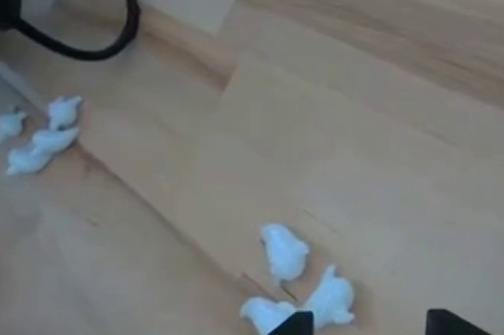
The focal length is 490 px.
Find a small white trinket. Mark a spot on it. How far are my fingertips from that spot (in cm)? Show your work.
Where the fingertips would meet: pixel (375, 327), depth ≈ 10.9 cm
Small white trinket: pixel (331, 299), depth ≈ 18.2 cm
Ahead = object depth - fingertip depth = 18.2 - 10.9 = 7.3 cm
Right of the fingertips ≈ -0.9 cm
Down from the fingertips ≈ 0.2 cm
Total distance = sqrt(ahead^2 + right^2 + down^2) = sqrt(7.3^2 + (-0.9)^2 + 0.2^2) = 7.4 cm
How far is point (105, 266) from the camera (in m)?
0.268
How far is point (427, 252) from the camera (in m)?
0.177
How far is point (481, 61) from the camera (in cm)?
17.9
